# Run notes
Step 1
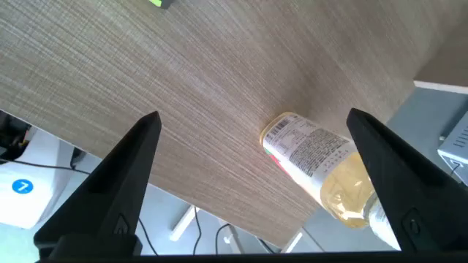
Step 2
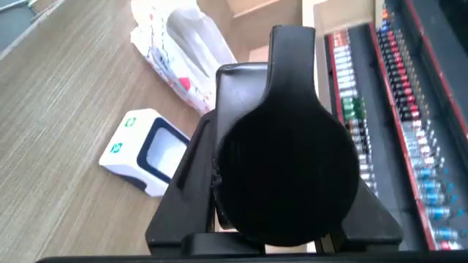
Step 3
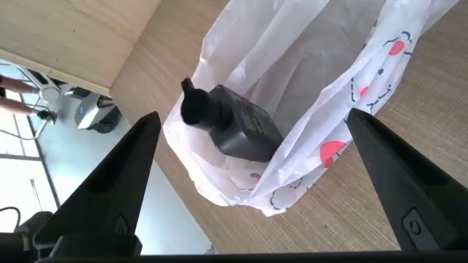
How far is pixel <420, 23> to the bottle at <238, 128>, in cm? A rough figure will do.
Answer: Around 17 cm, point to point.
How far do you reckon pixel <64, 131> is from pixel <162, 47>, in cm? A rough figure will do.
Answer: They're about 222 cm apart.
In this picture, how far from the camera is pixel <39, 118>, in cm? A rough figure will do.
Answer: I'd estimate 254 cm.
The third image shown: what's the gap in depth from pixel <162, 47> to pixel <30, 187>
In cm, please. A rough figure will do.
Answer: My estimate is 158 cm.
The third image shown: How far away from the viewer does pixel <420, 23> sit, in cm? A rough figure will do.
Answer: That's 19 cm.
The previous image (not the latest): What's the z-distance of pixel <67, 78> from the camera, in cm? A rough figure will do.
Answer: Around 30 cm.
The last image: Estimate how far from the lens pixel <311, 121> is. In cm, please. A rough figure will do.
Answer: Roughly 20 cm.
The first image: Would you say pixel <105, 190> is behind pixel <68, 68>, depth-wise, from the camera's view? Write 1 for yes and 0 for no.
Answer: 0
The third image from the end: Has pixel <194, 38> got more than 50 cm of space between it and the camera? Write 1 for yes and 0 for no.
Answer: 0
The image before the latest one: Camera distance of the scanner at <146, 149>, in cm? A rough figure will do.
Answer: Close to 33 cm.
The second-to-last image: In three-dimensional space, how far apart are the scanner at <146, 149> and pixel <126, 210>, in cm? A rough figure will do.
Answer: Best guess: 10 cm.
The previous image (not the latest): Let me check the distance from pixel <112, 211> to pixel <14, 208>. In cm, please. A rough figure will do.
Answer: About 11 cm.
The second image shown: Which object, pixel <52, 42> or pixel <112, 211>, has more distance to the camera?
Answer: It's pixel <112, 211>.
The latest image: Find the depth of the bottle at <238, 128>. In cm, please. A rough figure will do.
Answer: It's roughly 21 cm from the lens.
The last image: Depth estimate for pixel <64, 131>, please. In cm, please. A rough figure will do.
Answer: Estimated at 217 cm.
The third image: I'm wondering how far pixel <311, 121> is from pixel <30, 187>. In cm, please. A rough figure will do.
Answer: approx 262 cm
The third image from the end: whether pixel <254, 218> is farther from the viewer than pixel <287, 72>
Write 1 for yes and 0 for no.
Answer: 1
